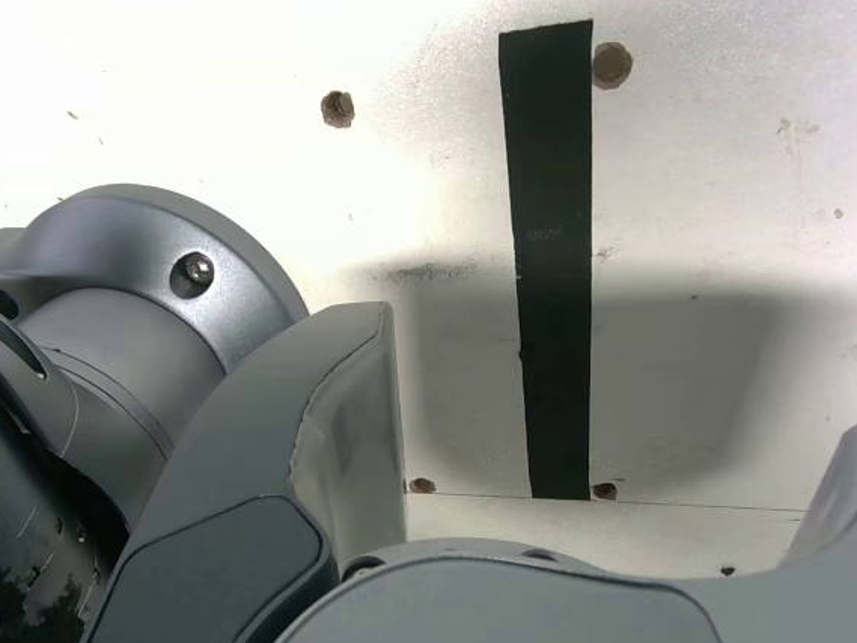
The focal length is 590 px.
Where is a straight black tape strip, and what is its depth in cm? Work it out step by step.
Position in the image: (552, 256)
Edge pixels: (516, 260), (591, 260)
Size in the image = 591 - 516 = 75 px
True size ≈ 2.0 cm
Depth = focal length * true size / size in the image = 590 * 2.0 / 75 = 15.7 cm
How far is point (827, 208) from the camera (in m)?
0.14
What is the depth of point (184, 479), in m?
0.08
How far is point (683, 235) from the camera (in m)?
0.15
